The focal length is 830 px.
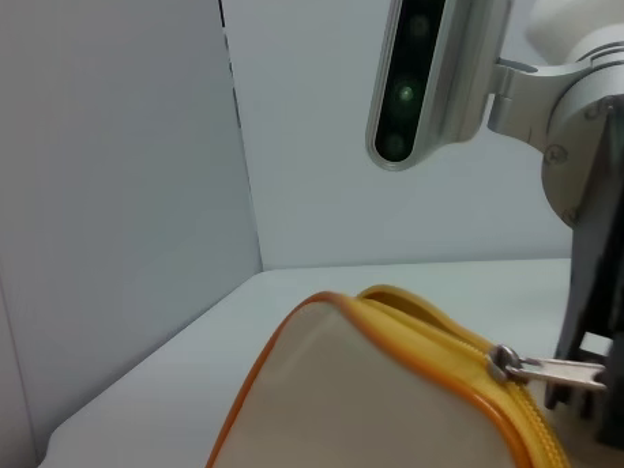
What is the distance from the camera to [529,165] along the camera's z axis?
33.24 inches

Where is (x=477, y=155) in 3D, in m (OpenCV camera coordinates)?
(0.170, -0.081, 0.857)

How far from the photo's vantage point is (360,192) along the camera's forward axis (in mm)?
902

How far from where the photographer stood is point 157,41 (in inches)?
30.48

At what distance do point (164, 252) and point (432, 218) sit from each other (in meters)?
0.293

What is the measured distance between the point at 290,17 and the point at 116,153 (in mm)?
281

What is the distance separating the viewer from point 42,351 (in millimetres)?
597

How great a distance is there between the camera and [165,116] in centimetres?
78.0

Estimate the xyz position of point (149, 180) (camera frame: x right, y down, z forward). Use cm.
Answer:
(-14.7, -4.9, 74.5)

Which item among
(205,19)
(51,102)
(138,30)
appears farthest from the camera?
(205,19)

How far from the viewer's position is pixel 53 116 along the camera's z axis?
625 mm

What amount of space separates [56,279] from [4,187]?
84 millimetres

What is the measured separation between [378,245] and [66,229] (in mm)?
382

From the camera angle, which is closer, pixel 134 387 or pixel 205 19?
pixel 134 387

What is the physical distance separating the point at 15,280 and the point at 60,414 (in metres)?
0.108

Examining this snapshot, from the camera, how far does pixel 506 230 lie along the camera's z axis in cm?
86.6

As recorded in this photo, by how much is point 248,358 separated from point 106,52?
0.285 meters

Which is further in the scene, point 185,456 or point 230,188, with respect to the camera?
point 230,188

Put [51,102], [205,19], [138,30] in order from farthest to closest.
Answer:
[205,19]
[138,30]
[51,102]

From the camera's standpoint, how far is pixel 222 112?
890mm

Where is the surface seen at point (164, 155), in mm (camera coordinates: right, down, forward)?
(-139, -74, 773)

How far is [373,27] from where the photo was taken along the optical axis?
0.856 metres
